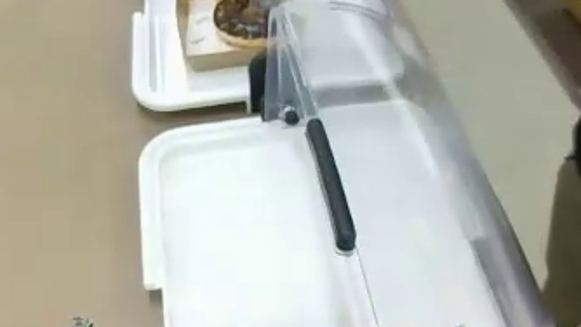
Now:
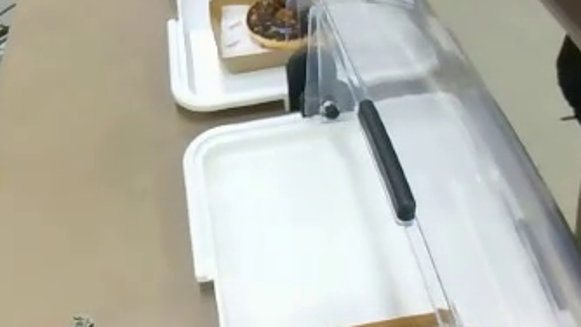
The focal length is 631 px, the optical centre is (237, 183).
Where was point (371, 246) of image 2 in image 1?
[325, 258]
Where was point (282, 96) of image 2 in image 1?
[244, 98]
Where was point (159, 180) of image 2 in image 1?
[114, 180]
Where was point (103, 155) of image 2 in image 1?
[60, 153]
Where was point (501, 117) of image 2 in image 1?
[462, 135]
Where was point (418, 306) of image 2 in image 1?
[369, 324]
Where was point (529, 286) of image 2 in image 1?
[486, 307]
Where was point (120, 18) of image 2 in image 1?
[88, 9]
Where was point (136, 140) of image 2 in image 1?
[94, 137]
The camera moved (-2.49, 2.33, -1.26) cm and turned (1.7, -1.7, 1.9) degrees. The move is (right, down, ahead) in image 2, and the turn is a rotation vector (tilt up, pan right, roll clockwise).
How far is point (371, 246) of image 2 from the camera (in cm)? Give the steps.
Same point in image 1: (325, 258)
Lens distortion: small
Corrected for the turn = (325, 258) rotated by (-1.7, 1.7, -1.9) degrees = (347, 274)
Parallax in y = 274 − 246 = 28 px
Pixels from centre = 274 − 183 = 91 px
Depth = (focal length × move down − pixels from centre × move ahead) ÷ parallax = (631 × 2.33 − 91 × (-1.26)) ÷ 28 = (1470.23 − (-114.66)) ÷ 28 = 1584.89 ÷ 28 = 56.6 cm
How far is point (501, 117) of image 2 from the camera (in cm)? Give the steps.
Same point in image 1: (462, 135)
Lens distortion: too large to triangulate
Estimated depth ≈ 46.5 cm
